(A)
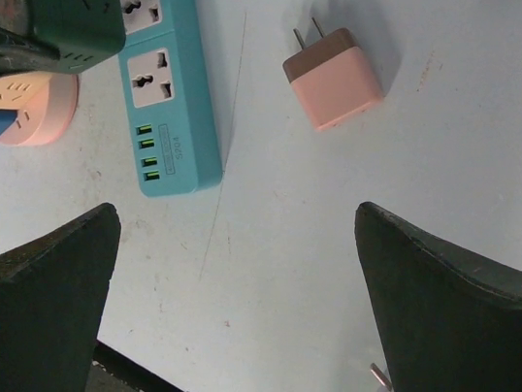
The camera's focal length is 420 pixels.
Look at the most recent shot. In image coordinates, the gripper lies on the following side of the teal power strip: right.
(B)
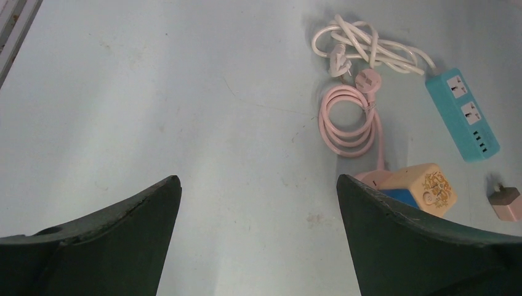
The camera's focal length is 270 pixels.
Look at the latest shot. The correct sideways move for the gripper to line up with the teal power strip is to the right.
